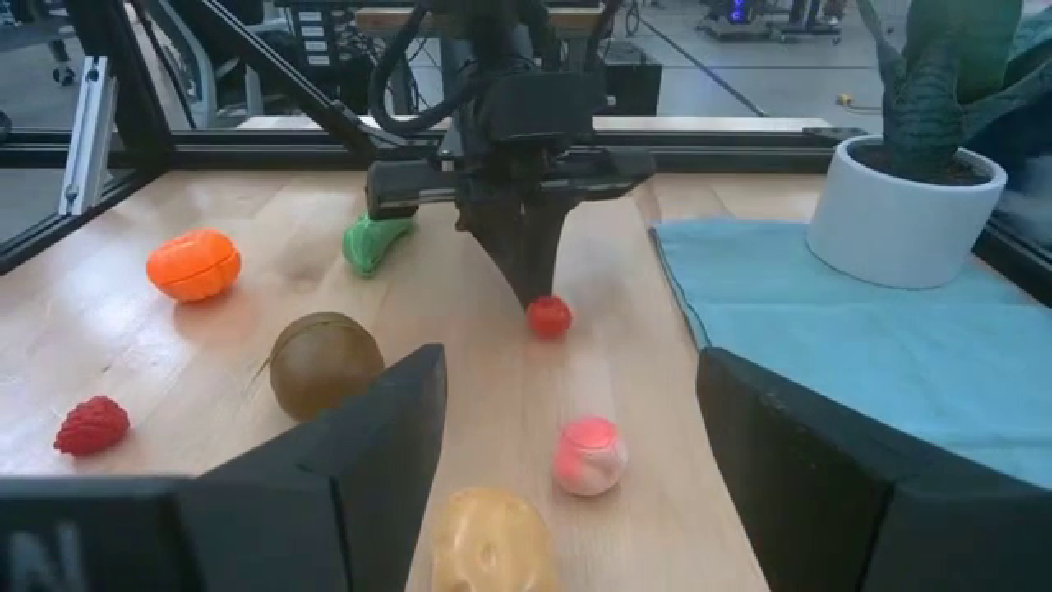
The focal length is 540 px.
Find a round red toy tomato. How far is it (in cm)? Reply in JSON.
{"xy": [549, 314], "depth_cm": 31.4}
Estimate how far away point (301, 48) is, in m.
1.70
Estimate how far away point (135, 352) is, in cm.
30.8
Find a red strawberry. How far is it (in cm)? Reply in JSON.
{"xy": [92, 430], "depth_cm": 24.3}
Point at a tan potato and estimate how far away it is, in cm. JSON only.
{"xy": [490, 543], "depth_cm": 17.7}
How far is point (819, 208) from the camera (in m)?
0.39
